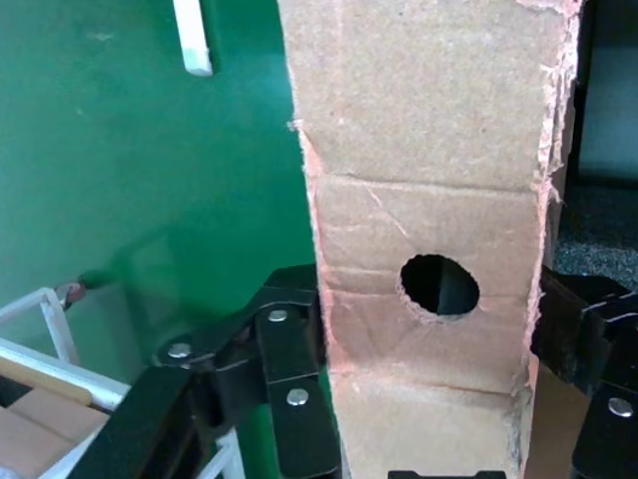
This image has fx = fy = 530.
Question: Find the depth of the point at (x=32, y=466). Tell me briefly.
Answer: The point at (x=32, y=466) sits 124cm from the camera.

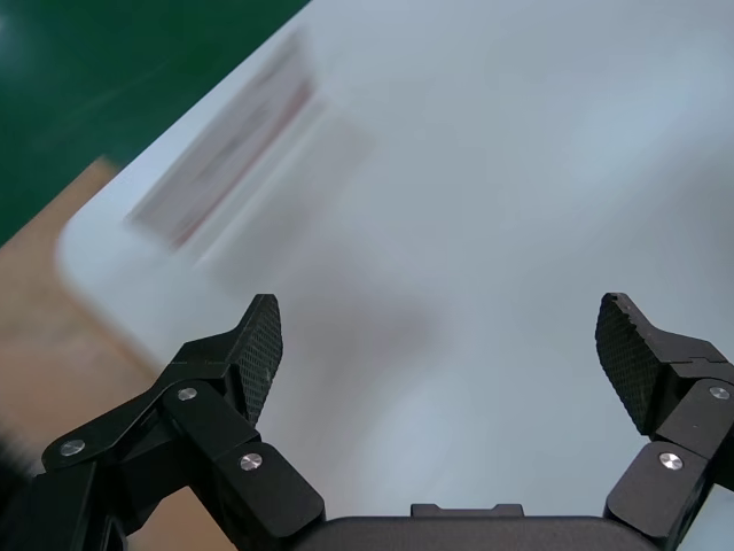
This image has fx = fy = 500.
Question: Find the depth of the point at (x=461, y=239). Tell me briefly.
Answer: The point at (x=461, y=239) sits 44cm from the camera.

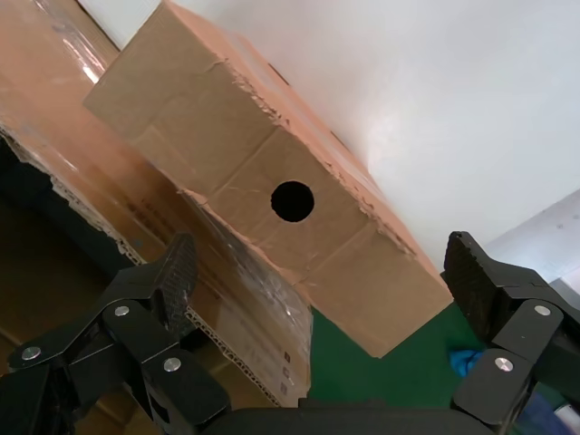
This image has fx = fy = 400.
Question: Find the depth of the point at (x=351, y=149). Tell me briefly.
Answer: The point at (x=351, y=149) sits 39cm from the camera.

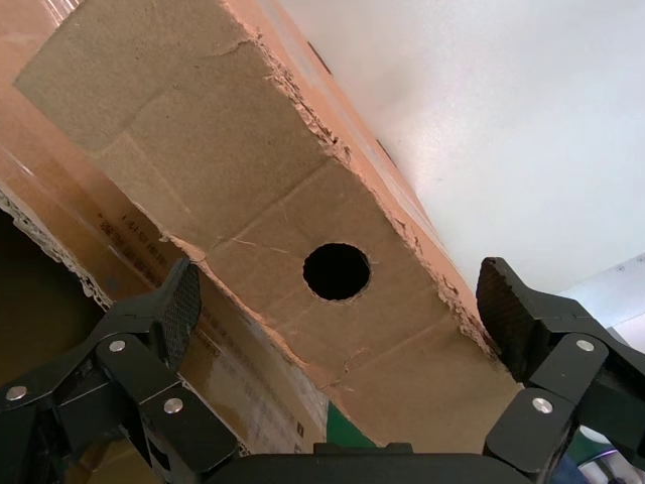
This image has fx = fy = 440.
Question: Find the depth of the point at (x=247, y=143). Tell me briefly.
Answer: The point at (x=247, y=143) sits 10cm from the camera.

